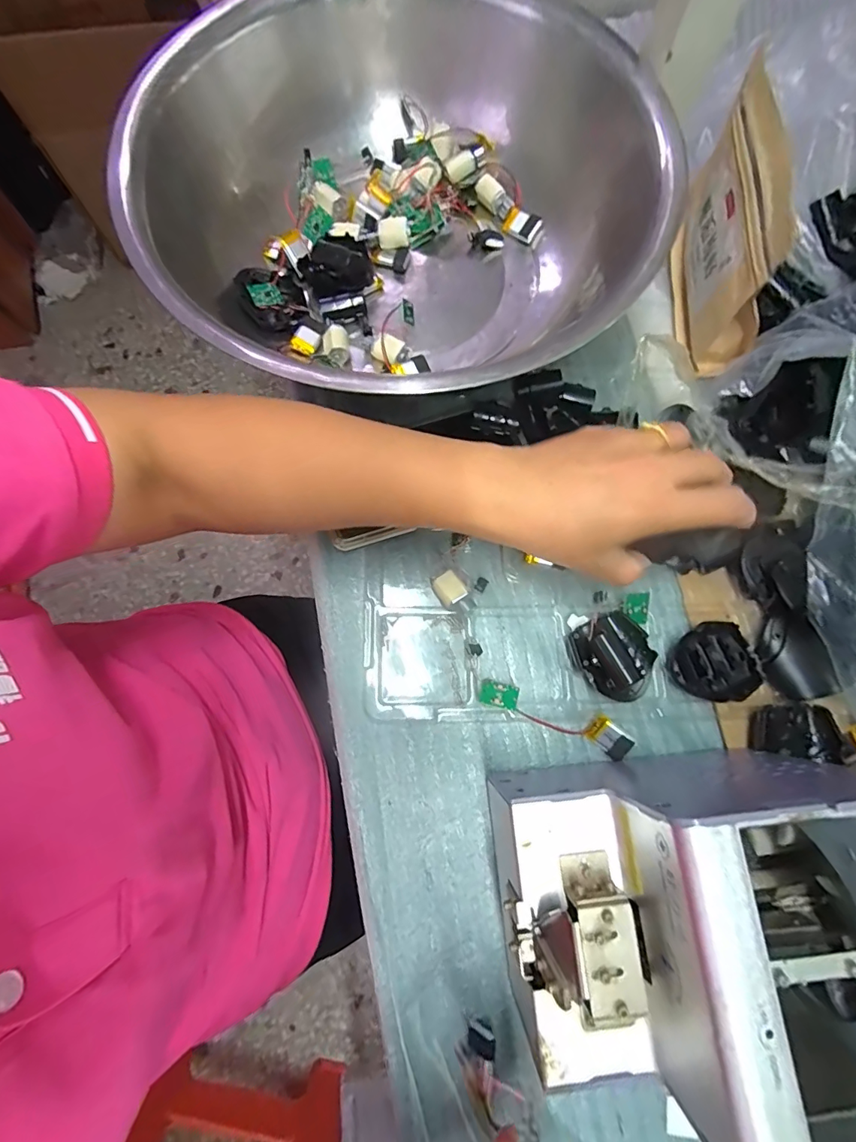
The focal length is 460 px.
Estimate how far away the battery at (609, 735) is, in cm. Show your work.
Endpoints: (589, 722), (627, 755)
True span: about 3.5 cm
Apparent span = sqrt((627 - 589)^2 + (755 - 722)^2) = 50 px
Distance from the camera = focal length * true span / apparent span = 460 * 3.5 / 50 = 32.2 cm
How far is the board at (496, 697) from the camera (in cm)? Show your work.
Endpoints: (478, 690), (518, 699)
True span: about 2.8 cm
Apparent span = sqrt((518 - 478)^2 + (699 - 690)^2) = 41 px
Distance from the camera = focal length * true span / apparent span = 460 * 2.8 / 41 = 31.4 cm
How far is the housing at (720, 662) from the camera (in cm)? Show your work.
Endpoints: (665, 662), (757, 662)
True span: about 6.5 cm
Apparent span = 757 - 665 = 92 px
Distance from the camera = focal length * true span / apparent span = 460 * 6.5 / 92 = 32.5 cm
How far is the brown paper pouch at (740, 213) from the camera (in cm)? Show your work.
Endpoints: (773, 93), (692, 364)
True span: about 21.8 cm
Apparent span = sqrt((773 - 692)^2 + (364 - 93)^2) = 283 px
Distance from the camera = focal length * true span / apparent span = 460 * 21.8 / 283 = 35.4 cm
